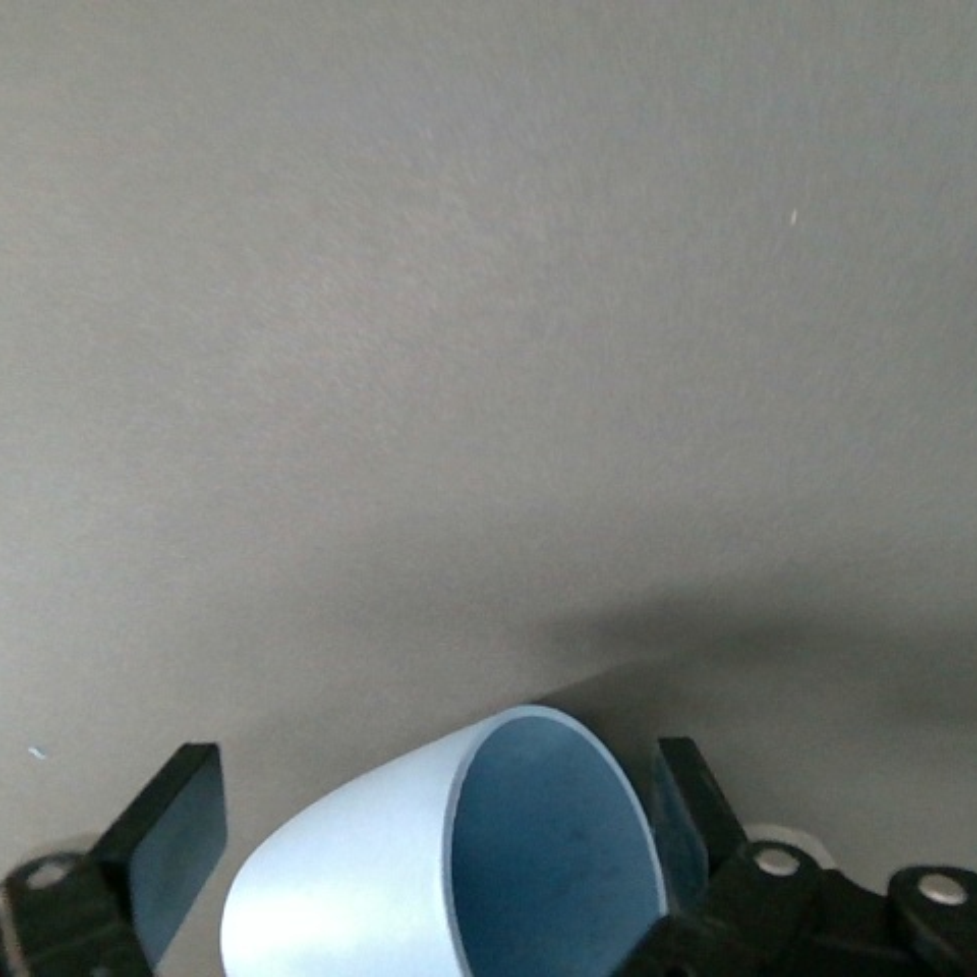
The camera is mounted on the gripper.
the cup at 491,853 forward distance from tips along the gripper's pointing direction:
2 inches
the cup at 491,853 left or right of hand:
Right
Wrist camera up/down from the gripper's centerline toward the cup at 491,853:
Down
